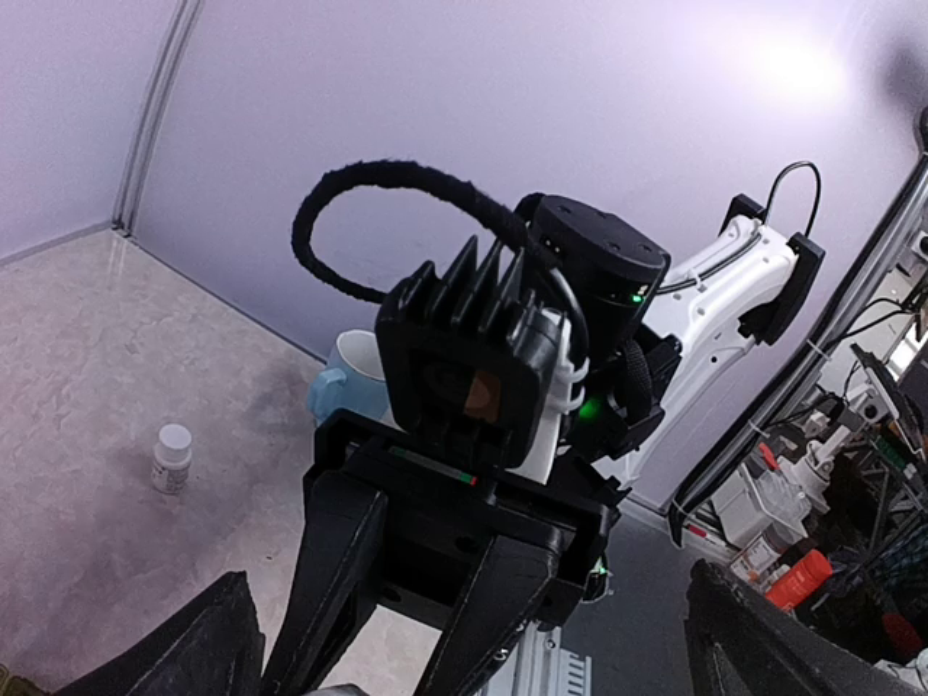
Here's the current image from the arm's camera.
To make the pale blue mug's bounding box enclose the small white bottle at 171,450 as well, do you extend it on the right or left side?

Left.

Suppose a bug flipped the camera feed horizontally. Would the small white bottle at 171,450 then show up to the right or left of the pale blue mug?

Right.

